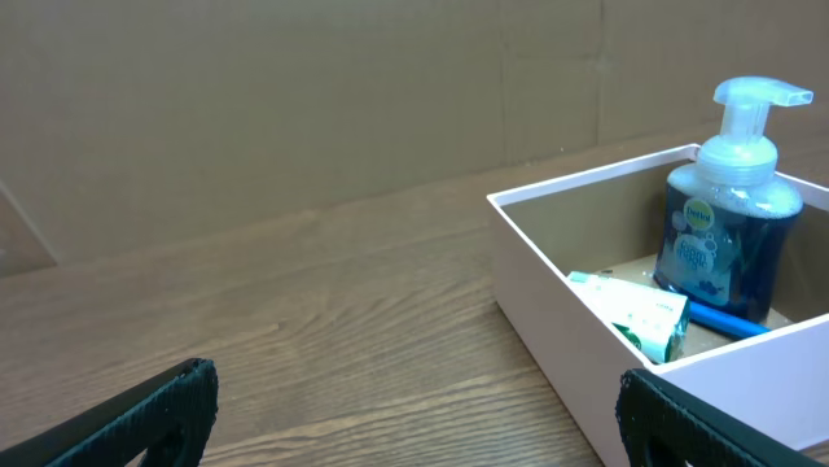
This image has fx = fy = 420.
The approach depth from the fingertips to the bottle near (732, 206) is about 7.1 inches.
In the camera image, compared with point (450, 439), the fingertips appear higher.
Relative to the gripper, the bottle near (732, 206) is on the right.
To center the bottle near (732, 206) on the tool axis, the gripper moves 8.1 inches to the right and 1.2 inches down.
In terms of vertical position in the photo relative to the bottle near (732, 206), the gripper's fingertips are further down.
